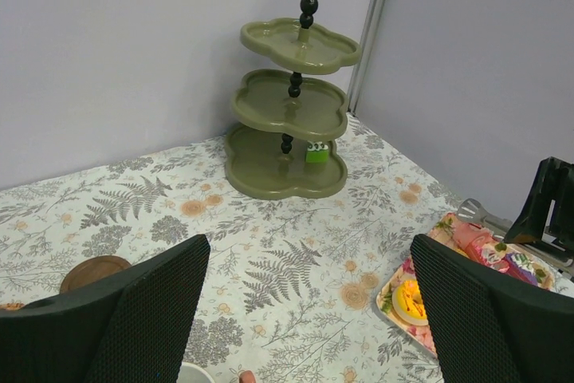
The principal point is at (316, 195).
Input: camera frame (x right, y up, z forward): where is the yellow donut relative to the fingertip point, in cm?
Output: (13.5, -13.5, 34.9)
